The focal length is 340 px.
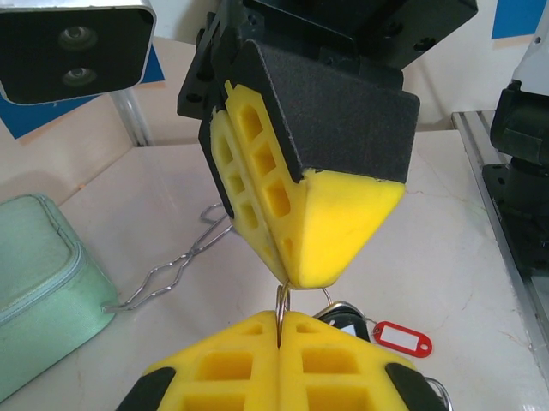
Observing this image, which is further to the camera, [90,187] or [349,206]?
[90,187]

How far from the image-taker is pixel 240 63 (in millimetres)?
91

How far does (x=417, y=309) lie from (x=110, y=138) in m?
0.75

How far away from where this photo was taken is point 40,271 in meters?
0.32

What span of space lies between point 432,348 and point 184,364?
27.8 cm

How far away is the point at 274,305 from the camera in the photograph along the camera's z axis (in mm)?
350

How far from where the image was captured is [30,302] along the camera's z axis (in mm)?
300

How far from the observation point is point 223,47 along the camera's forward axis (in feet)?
0.32

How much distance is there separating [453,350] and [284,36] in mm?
286

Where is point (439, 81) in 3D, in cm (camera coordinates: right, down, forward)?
(30.2, -22.7, 61.5)

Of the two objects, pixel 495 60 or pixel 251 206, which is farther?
pixel 495 60

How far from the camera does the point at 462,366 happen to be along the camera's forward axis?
0.872 feet

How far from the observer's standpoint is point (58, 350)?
1.084 ft

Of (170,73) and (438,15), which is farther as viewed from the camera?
(170,73)

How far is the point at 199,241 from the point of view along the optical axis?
45.8 centimetres

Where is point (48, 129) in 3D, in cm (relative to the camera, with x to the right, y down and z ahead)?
(-44.1, -14.7, 65.0)

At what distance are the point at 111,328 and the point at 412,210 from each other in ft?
1.25
